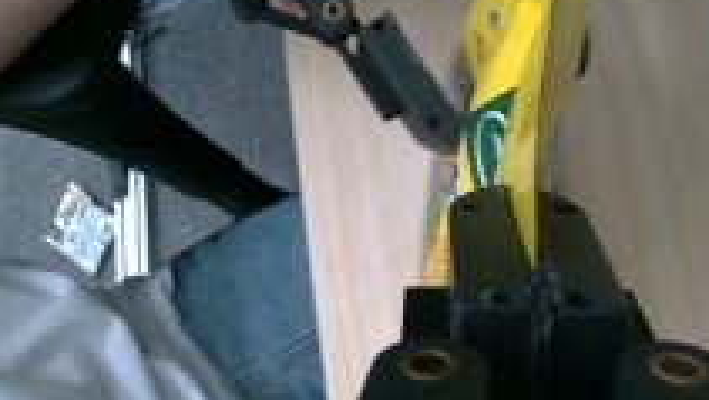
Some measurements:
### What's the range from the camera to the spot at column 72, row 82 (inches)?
Around 15.7in.

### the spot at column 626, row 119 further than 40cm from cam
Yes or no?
No.

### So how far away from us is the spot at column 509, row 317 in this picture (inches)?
The spot at column 509, row 317 sits about 3.1in away.

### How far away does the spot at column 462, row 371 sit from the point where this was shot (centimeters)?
7.1cm from the camera.

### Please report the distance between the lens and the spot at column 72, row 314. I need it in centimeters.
It's roughly 43.3cm from the lens.

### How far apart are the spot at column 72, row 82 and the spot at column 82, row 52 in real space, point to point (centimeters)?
Estimated: 1.7cm.

